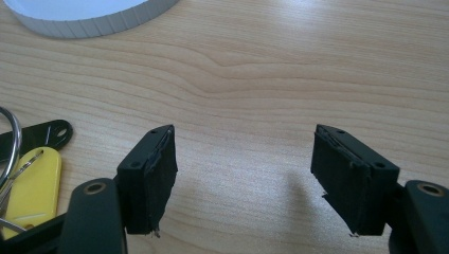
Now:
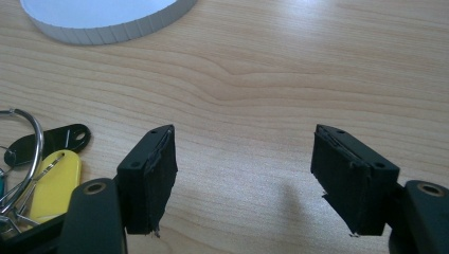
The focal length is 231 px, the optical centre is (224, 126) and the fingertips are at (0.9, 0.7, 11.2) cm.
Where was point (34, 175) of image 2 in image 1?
[10, 173]
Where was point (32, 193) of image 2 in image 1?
[8, 192]
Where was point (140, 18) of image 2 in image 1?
[124, 10]
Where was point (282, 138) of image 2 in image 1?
[272, 131]
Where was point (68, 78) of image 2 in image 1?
[50, 73]
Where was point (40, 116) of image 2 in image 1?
[21, 113]
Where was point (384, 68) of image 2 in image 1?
[380, 57]
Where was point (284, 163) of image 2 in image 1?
[274, 157]
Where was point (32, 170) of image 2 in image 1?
[8, 169]
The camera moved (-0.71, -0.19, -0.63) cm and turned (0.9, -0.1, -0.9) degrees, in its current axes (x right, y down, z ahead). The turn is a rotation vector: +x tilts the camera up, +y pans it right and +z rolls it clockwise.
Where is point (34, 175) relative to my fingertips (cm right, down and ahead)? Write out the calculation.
Same point in image 1: (10, 173)
Lens distortion: small
With the camera's turn undone = (10, 173) rotated by (-0.9, 0.1, 0.9) degrees = (9, 173)
Shift in x = 9 - 34 = -25 px
Pixels from centre = 9 - 224 = -215 px
Depth = (focal length * move right - pixels from centre * move ahead) / shift = (231 * (-0.71) - (-215) * (-0.63)) / (-25) = (-164.01 - 135.45) / (-25) = -299.46 / (-25) = 12.0 cm
Right of the camera = (x - centre x) * depth / focal length = (34 - 224) * 12.0 / 231 = -9.9 cm
Down from the camera = (y - centre y) * depth / focal length = (175 - 126) * 12.0 / 231 = 2.5 cm
Offset = (right, down, depth) - fingertips = (-9.9, 2.5, 12.0) - (0.9, 0.7, 11.2) = (-10.8, 1.8, 0.8) cm
Between the fingers? no
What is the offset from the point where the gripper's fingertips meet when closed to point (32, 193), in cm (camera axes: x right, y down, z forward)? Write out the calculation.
Same point in image 1: (8, 192)
Lens distortion: small
With the camera's turn undone = (8, 192) rotated by (-0.9, 0.1, 0.9) degrees = (7, 192)
Shift in x = 7 - 32 = -25 px
Pixels from centre = 7 - 224 = -217 px
Depth = (focal length * move right - pixels from centre * move ahead) / shift = (231 * (-0.71) - (-217) * (-0.63)) / (-25) = (-164.01 - 136.71) / (-25) = -300.72 / (-25) = 12.0 cm
Right of the camera = (x - centre x) * depth / focal length = (32 - 224) * 12.0 / 231 = -10.0 cm
Down from the camera = (y - centre y) * depth / focal length = (193 - 126) * 12.0 / 231 = 3.5 cm
Offset = (right, down, depth) - fingertips = (-10.0, 3.5, 12.0) - (0.9, 0.7, 11.2) = (-10.9, 2.8, 0.8) cm
Between the fingers? no
